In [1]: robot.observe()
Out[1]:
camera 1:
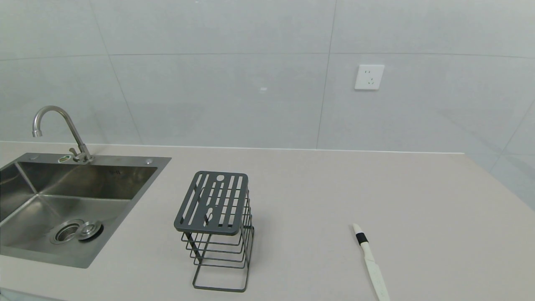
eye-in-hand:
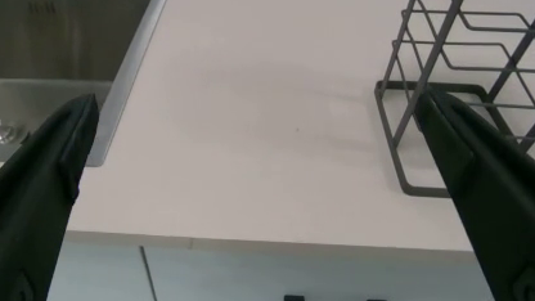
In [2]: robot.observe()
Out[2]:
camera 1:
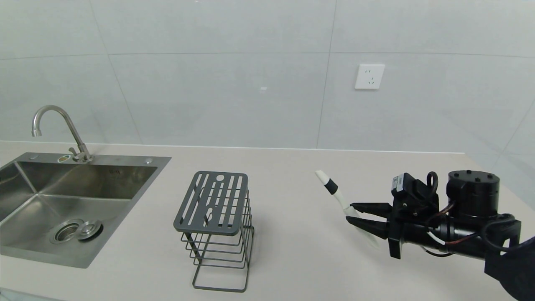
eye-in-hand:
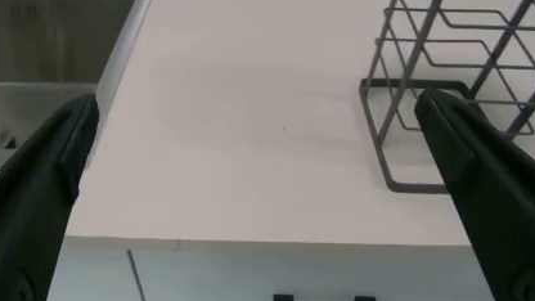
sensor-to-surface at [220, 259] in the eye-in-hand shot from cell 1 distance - 14.3 in
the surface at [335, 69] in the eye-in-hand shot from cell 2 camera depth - 19.3 in
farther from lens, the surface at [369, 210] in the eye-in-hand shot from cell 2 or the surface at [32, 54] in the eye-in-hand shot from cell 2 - the surface at [32, 54] in the eye-in-hand shot from cell 2
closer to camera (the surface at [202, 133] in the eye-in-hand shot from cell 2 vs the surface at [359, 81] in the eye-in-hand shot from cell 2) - the surface at [202, 133] in the eye-in-hand shot from cell 2
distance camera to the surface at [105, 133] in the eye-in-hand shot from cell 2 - 15.5 in
